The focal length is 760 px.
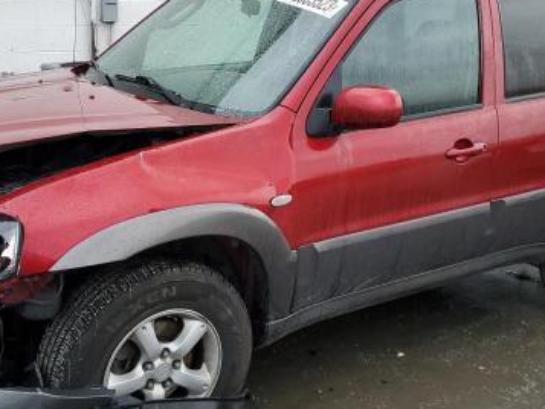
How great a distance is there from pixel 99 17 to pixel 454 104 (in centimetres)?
416

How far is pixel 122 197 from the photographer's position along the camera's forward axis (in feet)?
7.96

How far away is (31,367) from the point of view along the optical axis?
2554 mm

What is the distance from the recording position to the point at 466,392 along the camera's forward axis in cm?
346

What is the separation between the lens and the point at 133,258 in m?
2.54

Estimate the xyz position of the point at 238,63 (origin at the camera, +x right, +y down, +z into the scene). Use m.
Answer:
(-0.14, -0.58, 3.10)

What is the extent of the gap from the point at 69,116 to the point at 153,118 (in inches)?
11.6

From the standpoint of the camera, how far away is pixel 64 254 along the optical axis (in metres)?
2.29

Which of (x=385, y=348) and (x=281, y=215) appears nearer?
(x=281, y=215)

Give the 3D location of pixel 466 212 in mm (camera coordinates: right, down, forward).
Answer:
(862, 37, 3416)

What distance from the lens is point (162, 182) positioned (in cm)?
252

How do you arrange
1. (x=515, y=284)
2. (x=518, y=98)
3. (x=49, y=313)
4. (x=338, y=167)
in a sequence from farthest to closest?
(x=515, y=284)
(x=518, y=98)
(x=338, y=167)
(x=49, y=313)

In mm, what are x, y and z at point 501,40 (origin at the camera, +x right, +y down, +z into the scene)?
(1036, -744, 3478)

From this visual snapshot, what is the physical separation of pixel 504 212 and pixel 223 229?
5.15 ft

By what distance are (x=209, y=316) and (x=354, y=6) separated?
1351 mm

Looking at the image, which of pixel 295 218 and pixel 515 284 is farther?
pixel 515 284

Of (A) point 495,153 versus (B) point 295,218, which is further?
(A) point 495,153

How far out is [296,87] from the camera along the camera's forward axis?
113 inches

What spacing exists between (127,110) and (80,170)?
450mm

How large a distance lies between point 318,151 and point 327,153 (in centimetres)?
4

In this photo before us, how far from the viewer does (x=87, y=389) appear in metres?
2.32

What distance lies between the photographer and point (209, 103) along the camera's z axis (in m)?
2.95

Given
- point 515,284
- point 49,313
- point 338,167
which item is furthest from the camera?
point 515,284
